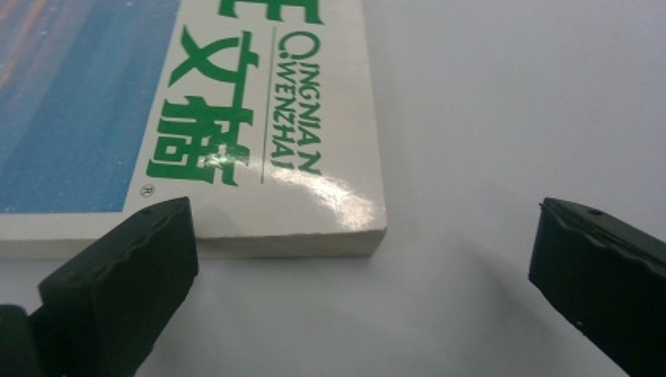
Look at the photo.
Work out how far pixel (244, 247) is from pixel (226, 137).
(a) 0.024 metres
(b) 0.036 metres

(b)

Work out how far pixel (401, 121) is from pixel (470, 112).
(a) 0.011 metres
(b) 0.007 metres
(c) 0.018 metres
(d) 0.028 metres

(d)

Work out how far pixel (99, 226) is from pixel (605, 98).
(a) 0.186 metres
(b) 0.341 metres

(a)

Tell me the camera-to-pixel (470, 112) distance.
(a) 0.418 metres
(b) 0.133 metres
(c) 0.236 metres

(b)

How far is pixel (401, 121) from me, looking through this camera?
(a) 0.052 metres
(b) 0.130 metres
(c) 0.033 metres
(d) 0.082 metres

(b)

